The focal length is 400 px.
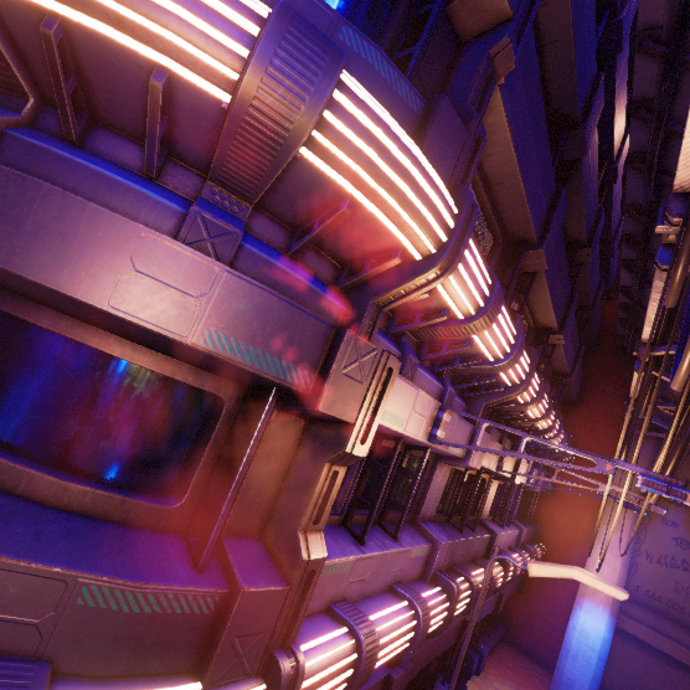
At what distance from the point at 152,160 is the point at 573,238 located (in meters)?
13.2

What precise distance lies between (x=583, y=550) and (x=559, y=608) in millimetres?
2828

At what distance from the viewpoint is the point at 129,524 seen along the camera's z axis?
10.5 ft

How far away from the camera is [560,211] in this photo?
348 inches

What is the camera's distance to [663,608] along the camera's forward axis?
15.5 m

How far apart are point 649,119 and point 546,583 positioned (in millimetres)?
19298

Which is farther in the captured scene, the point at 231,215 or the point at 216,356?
the point at 231,215

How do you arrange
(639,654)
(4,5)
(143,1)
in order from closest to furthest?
(143,1) → (4,5) → (639,654)

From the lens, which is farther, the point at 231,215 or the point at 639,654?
the point at 639,654

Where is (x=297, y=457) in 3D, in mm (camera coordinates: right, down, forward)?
(-479, 1111, 3922)

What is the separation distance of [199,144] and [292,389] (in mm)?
2113

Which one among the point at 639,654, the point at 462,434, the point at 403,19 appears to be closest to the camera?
the point at 403,19

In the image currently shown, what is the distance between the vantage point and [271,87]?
2.58m

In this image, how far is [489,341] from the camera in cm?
605

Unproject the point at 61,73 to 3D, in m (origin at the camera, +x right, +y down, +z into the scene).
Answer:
(-2.00, -1.91, 2.69)

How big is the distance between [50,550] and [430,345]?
509 cm

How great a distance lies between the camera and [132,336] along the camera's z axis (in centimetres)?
303

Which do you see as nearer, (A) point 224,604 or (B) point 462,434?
(A) point 224,604

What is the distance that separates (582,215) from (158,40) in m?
12.4

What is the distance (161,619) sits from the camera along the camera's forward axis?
114 inches

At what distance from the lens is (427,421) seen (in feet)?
19.8

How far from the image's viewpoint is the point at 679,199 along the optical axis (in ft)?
15.3

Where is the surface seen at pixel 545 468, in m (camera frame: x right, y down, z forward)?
(9.36, 5.78, 19.16)
